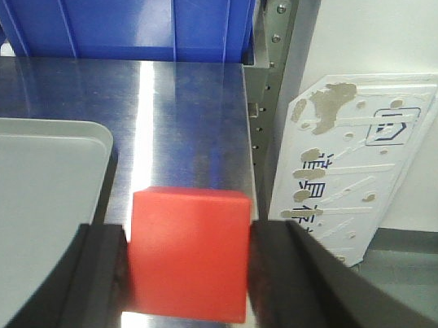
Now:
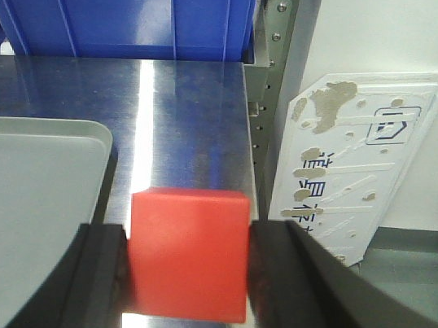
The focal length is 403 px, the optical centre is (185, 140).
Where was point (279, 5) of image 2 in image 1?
[279, 6]
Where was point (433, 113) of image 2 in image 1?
[432, 114]
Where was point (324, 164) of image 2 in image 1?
[324, 165]
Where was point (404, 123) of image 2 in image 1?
[403, 124]
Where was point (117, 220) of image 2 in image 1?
[117, 220]
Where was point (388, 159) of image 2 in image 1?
[388, 160]
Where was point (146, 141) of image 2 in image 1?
[147, 142]
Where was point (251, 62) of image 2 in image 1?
[251, 63]
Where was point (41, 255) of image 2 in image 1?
[42, 255]
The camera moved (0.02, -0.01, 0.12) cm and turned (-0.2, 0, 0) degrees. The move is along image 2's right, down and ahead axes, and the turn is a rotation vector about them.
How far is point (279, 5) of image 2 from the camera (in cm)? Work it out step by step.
In image 1: (279, 6)
Lens distortion: small
Corrected for the turn = (279, 6) rotated by (0.2, 0, 0) degrees = (279, 4)
Parallax in y = 4 − 5 = -1 px, too small to triangulate
Depth ≈ 62.7 cm
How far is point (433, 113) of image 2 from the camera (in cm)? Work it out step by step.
In image 1: (432, 114)
Lens distortion: small
Corrected for the turn = (432, 114) rotated by (0.2, 0, 0) degrees = (432, 113)
Parallax in x = 432 − 433 = -1 px, too small to triangulate
Depth ≈ 85.8 cm
